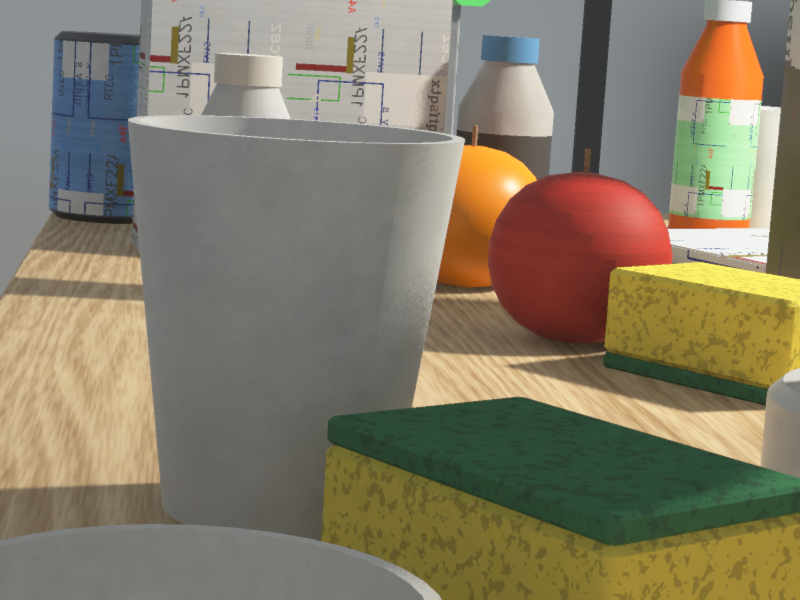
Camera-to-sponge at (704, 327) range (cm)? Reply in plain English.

About 67.5cm from the camera.

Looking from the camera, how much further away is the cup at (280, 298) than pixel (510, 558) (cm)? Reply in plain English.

Estimated 6.8cm.

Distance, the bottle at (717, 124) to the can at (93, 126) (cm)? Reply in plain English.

About 39.5cm, straight-line.

